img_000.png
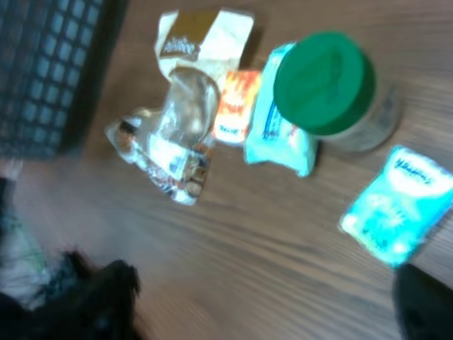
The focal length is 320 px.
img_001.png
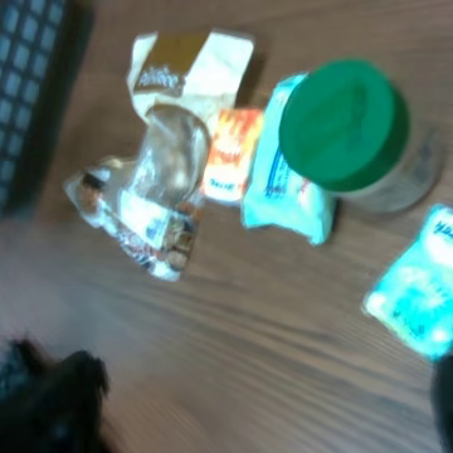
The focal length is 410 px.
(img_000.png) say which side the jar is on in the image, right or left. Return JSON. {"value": "right"}
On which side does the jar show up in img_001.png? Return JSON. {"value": "right"}
